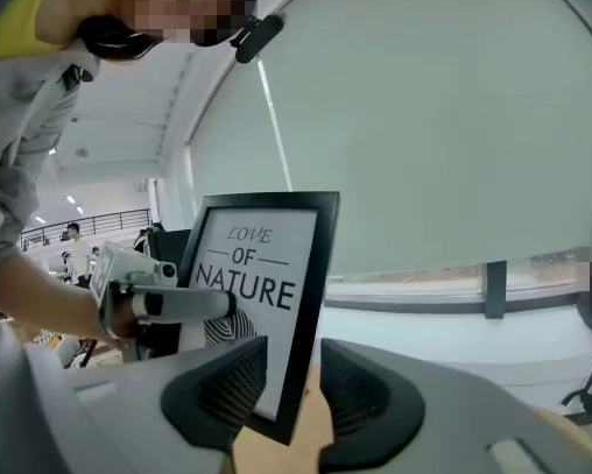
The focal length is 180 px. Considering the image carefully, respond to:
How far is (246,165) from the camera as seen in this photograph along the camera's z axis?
3.873 ft

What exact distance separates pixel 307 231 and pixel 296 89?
103.9cm

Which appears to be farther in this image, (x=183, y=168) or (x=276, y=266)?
(x=183, y=168)

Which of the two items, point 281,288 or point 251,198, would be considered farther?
point 251,198

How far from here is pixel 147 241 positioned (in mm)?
788

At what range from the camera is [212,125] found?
1.492 metres

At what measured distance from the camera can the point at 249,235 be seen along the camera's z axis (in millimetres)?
144

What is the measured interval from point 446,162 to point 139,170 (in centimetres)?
387.5

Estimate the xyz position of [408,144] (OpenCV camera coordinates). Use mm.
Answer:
(393, -330, 531)

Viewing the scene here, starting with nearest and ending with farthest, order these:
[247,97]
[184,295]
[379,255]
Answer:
[184,295], [379,255], [247,97]

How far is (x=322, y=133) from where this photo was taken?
2.478 ft

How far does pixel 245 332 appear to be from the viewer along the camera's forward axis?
121 millimetres

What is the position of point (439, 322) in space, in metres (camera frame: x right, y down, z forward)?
(0.556, 0.315, 0.521)

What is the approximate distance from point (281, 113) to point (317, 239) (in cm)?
105.1

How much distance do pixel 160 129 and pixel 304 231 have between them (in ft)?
10.085

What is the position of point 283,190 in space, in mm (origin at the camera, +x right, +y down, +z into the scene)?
(-67, -259, 967)

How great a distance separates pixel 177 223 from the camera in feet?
7.191

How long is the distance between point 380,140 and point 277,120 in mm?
611

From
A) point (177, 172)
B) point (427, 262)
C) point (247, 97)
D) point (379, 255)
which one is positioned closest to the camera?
point (427, 262)

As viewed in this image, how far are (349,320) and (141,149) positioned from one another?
352.0cm

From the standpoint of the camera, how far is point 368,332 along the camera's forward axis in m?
0.631

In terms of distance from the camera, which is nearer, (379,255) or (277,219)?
(277,219)

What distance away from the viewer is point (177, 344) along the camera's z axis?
13.8 cm
